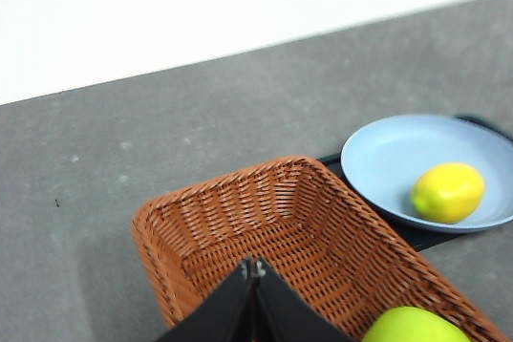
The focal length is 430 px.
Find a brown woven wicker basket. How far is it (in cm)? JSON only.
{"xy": [282, 210], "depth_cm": 45.2}
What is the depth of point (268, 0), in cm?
76.2
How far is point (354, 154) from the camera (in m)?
0.517
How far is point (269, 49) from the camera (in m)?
0.804
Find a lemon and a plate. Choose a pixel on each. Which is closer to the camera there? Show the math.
Lemon: at (448, 193), depth ≈ 41.2 cm
Plate: at (391, 151), depth ≈ 53.6 cm
Depths: 41.2 < 53.6
Closer: lemon
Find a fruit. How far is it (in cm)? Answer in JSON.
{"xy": [405, 331], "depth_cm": 27.4}
